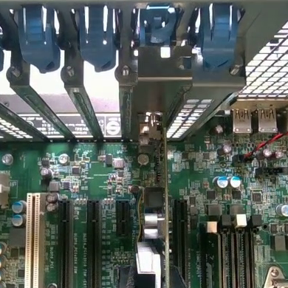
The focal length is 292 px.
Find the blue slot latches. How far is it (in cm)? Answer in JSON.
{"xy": [41, 38], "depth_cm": 9.3}
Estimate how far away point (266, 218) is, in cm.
21.1
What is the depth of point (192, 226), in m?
0.210
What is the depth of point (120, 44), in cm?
10.4
